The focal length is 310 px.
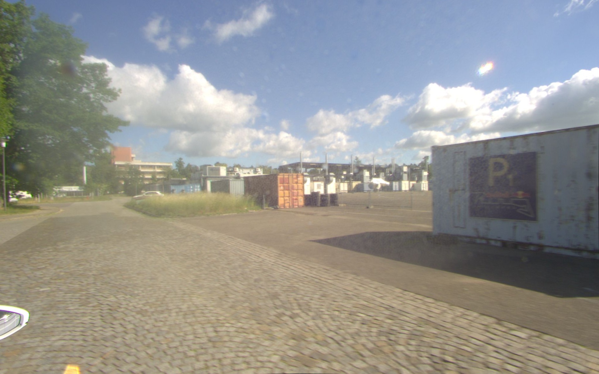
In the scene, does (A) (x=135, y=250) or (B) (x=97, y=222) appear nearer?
(A) (x=135, y=250)

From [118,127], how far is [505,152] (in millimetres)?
30178

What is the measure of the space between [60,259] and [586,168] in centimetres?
1107

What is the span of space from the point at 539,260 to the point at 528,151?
237 cm

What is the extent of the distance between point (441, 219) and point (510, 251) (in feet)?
6.78

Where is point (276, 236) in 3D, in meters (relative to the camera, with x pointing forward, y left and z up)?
(9.70, 0.74, -1.34)

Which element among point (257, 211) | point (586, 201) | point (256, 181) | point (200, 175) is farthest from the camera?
point (200, 175)

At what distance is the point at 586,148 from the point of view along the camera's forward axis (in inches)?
240

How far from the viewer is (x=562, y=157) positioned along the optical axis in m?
6.44

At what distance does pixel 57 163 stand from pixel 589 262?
35837mm

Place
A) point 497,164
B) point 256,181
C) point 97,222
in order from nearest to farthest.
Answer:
point 497,164, point 97,222, point 256,181

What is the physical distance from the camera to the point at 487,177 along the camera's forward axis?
761 cm

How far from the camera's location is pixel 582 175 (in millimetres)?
6159

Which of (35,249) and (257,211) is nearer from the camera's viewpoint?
(35,249)

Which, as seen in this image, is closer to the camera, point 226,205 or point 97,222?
point 97,222

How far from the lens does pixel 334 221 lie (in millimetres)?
13310

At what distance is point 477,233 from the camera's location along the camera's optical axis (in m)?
7.86

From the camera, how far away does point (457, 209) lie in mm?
8296

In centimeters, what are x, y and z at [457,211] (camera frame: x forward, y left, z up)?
(829, -426, -49)

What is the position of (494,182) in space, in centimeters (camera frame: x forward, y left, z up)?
(746, -476, 23)

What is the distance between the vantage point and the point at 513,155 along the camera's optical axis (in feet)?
23.4

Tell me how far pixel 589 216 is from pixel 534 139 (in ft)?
6.05

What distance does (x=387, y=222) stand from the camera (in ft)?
43.1
